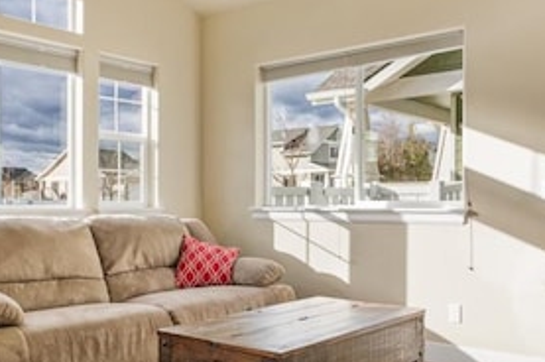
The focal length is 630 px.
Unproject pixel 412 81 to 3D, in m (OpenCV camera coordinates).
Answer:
(1.00, -0.71, 4.51)

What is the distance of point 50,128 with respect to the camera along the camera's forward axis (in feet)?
15.3

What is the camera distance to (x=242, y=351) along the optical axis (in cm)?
251

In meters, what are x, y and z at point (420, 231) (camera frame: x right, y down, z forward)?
(1.01, 0.35, 4.30)

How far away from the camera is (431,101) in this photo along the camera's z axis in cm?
439

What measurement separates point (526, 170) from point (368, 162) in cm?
119

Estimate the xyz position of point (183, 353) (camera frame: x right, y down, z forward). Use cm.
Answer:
(-39, 75, 272)

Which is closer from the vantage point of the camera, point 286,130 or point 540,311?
point 540,311

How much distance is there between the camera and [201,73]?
5.68 meters

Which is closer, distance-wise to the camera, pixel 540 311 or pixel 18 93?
pixel 540 311

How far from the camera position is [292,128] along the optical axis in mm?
5192

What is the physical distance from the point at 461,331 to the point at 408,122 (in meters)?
1.50

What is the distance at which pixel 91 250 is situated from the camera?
4.20 m

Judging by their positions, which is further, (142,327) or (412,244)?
(412,244)

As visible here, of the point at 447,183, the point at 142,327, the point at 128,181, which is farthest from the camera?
the point at 128,181

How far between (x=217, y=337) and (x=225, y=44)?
340 cm

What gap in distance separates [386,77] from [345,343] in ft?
8.04

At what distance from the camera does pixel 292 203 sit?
5.14 m

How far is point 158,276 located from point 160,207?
901 mm

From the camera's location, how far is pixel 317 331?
9.24 ft

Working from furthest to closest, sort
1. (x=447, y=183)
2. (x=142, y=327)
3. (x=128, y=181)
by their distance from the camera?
1. (x=128, y=181)
2. (x=447, y=183)
3. (x=142, y=327)

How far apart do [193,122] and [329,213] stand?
1611 millimetres

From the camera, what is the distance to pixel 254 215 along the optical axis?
5.26 meters
